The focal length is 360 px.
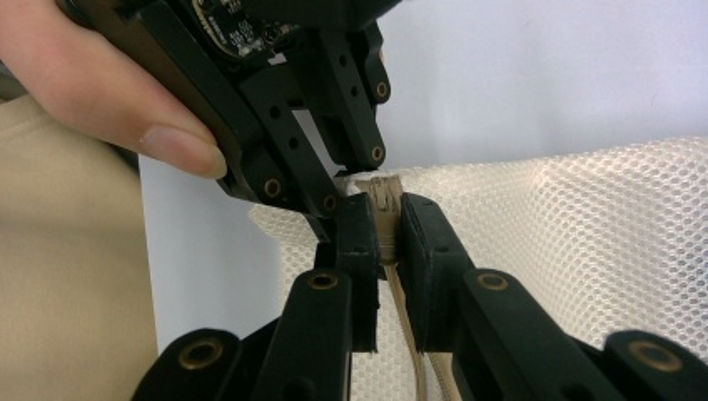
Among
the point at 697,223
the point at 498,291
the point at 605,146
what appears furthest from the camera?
the point at 605,146

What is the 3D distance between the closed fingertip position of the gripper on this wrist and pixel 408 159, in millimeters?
73

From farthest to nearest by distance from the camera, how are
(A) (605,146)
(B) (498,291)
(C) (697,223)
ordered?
(A) (605,146), (C) (697,223), (B) (498,291)

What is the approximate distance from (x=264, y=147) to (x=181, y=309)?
0.362ft

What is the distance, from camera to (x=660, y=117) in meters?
0.182

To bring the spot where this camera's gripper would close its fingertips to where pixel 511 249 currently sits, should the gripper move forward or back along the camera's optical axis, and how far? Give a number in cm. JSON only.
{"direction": "forward", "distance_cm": 5.4}

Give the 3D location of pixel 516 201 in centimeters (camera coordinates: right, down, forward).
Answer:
(7.5, 0.1, 16.7)

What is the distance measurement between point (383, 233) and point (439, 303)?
1.25 inches

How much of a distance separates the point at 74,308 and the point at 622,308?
279mm

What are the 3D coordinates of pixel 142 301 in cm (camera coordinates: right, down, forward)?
(-12.7, 6.1, 21.8)

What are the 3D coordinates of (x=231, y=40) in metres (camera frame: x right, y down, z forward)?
(-0.030, -0.039, 0.089)

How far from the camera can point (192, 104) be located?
9.1cm

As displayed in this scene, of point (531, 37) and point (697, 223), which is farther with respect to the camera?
point (531, 37)

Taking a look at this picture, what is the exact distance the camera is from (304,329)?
0.188ft

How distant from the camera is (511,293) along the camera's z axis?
0.217 ft

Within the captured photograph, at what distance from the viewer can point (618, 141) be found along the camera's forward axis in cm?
18.0

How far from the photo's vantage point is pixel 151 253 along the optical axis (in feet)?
0.572

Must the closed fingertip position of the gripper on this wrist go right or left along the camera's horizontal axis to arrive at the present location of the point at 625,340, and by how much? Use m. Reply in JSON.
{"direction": "right", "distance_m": 0.034}

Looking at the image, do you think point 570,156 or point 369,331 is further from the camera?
point 570,156

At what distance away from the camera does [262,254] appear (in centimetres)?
17.5

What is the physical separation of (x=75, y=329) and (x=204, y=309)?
0.086 metres

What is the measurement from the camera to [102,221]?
8.64 inches

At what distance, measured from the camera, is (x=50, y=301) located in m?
0.194

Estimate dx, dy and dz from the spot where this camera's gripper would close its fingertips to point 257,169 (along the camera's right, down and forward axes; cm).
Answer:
(-3.6, -1.5, -0.8)

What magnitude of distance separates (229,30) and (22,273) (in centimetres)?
19.4

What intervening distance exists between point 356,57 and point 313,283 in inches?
3.54
